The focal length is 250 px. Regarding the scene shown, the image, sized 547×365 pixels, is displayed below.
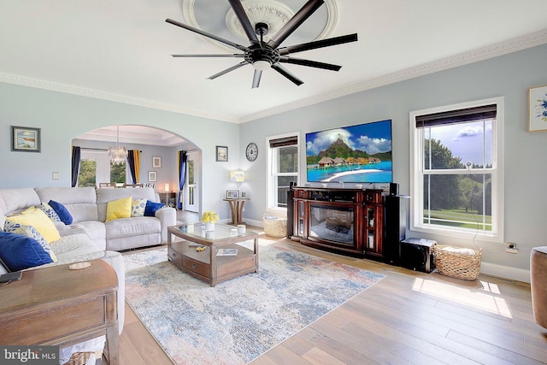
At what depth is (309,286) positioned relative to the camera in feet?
9.11

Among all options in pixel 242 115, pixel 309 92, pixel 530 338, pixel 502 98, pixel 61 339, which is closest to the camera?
pixel 61 339

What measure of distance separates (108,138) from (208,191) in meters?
4.66

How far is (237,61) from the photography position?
10.9ft

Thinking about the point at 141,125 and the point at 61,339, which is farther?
the point at 141,125

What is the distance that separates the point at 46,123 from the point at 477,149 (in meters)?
6.37

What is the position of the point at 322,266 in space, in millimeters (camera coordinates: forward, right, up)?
(3432, 664, -1132)

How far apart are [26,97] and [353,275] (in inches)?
215

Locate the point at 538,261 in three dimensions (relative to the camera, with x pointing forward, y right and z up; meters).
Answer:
(1.97, 2.05, -0.62)

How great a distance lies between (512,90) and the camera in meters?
2.90

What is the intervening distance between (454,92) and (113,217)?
540cm

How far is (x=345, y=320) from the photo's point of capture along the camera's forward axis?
2.13 m

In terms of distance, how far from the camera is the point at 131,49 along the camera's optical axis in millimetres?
3021

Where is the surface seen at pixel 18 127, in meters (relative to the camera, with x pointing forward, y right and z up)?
(3.88, -3.90, 0.84)

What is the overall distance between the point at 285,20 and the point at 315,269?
112 inches

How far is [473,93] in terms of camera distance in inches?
124

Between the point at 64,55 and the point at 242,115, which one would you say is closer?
the point at 64,55

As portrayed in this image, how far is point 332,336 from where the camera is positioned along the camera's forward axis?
1914 millimetres

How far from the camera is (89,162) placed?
811cm

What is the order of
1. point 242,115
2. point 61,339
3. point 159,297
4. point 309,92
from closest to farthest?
point 61,339 < point 159,297 < point 309,92 < point 242,115

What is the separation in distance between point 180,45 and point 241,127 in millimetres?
3680

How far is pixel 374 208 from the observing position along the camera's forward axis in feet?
11.8

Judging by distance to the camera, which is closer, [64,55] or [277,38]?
[277,38]
